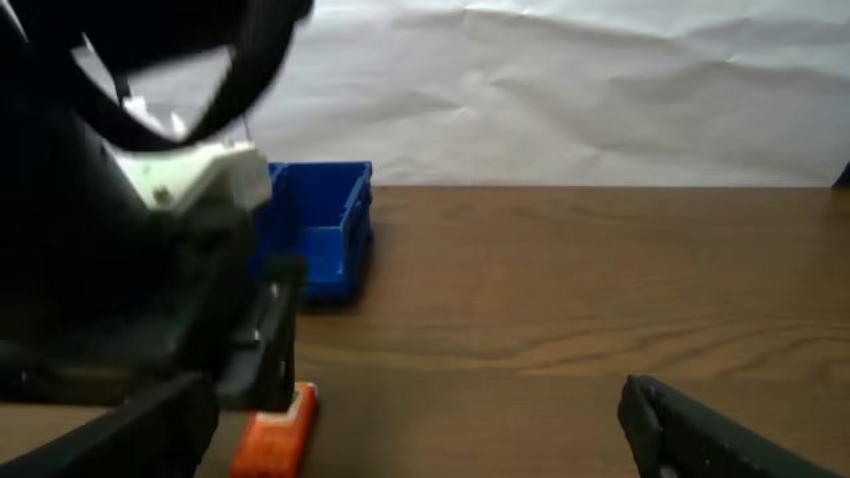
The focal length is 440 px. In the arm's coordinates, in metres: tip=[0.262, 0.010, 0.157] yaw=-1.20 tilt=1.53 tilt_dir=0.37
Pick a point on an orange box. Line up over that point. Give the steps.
Orange box: pixel (276, 432)
Spot straight below the gripper: below the picture
Gap right in the picture ≈ -0.094 m
Gap up in the picture ≈ 0.095 m
Picture right, in the arm's axes = (cos(yaw), sin(yaw)) = (cos(-1.20), sin(-1.20)) = (0.362, -0.932)
Picture up, in the arm's axes = (-sin(yaw), cos(yaw)) = (0.932, 0.362)
Move = gap right * picture right + gap up * picture up = -0.094 * (0.362, -0.932) + 0.095 * (0.932, 0.362) = (0.055, 0.122) m
Target = tip + move = (0.262, 0.010) + (0.055, 0.122) = (0.317, 0.132) m
Length of the move = sqrt(0.055^2 + 0.122^2) = 0.134 m
Lined up before moving (within 0.02 m)? 0.134 >= 0.02, so no
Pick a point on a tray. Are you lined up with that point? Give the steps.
Tray: pixel (320, 226)
Spot straight below the gripper: below the picture
Gap right in the picture ≈ -0.130 m
Gap up in the picture ≈ 0.376 m
Picture right, in the arm's axes = (cos(yaw), sin(yaw)) = (cos(-1.20), sin(-1.20)) = (0.362, -0.932)
Picture up, in the arm's axes = (-sin(yaw), cos(yaw)) = (0.932, 0.362)
Move = gap right * picture right + gap up * picture up = -0.130 * (0.362, -0.932) + 0.376 * (0.932, 0.362) = (0.303, 0.257) m
Target = tip + move = (0.262, 0.010) + (0.303, 0.257) = (0.565, 0.267) m
Length of the move = sqrt(0.303^2 + 0.257^2) = 0.397 m
Lined up (within 0.02 m)? 0.397 >= 0.02, so no
